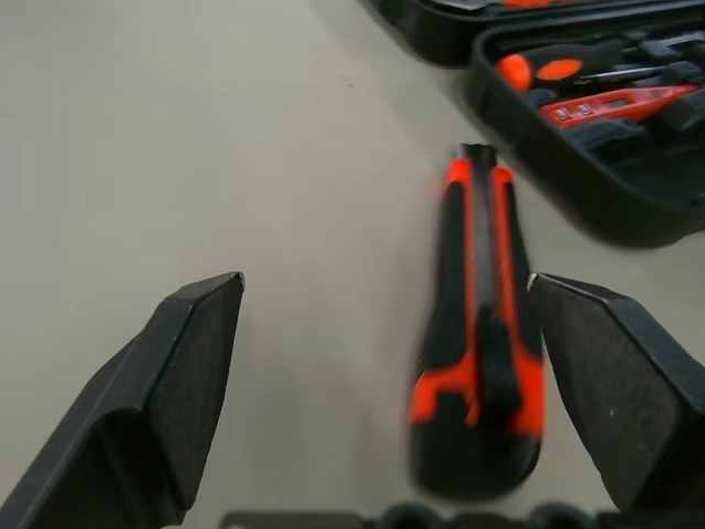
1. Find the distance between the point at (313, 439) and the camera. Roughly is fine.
12 cm.
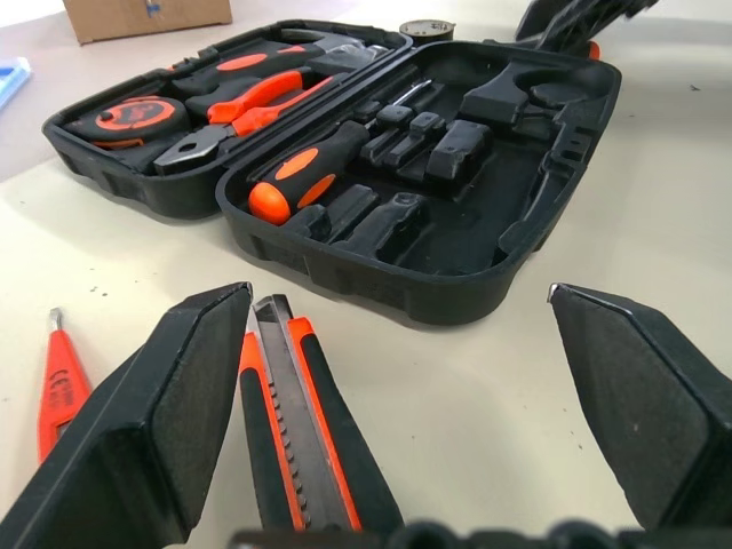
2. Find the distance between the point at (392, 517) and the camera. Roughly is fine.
11 cm.
